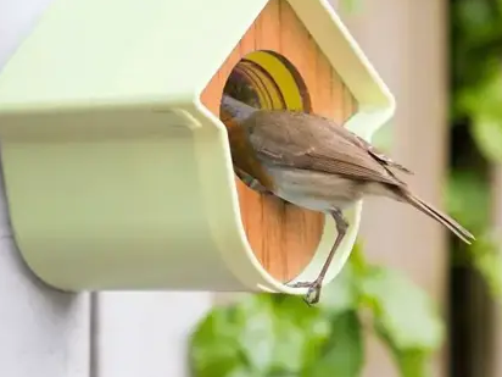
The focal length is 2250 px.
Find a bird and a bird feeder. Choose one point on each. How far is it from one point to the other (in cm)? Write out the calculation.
Bird: pixel (316, 170), depth ≈ 101.0 cm
Bird feeder: pixel (166, 128), depth ≈ 92.2 cm
Difference in the image plane ≈ 6.7 cm
Depth difference = 101.0 - 92.2 = 8.8 cm
Total distance = √(difference in the image plane² + depth difference²) = √(6.7² + 8.8²) = 11.1 cm
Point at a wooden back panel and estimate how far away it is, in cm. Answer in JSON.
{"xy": [325, 95], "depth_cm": 106.0}
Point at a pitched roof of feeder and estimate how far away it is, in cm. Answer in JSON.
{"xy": [166, 39], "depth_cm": 94.6}
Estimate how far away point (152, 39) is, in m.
0.948
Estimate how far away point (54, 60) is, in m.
0.960
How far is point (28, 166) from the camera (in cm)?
97.3
